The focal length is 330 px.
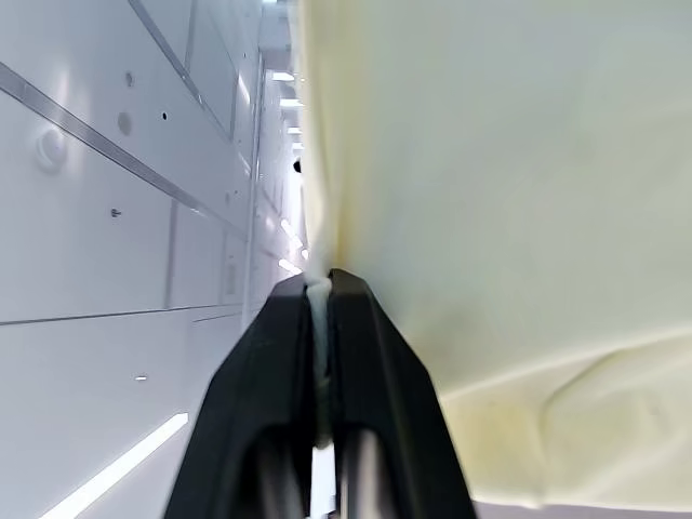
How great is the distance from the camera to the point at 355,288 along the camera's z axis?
76 millimetres

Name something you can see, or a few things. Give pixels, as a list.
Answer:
- T-shirt (508, 195)

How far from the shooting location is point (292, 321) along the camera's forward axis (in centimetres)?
6.7

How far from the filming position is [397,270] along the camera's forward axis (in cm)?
9.4

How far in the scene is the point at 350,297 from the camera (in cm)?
7.3

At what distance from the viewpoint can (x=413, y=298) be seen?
95 mm

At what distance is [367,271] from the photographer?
92 millimetres

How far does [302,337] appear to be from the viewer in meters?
0.07
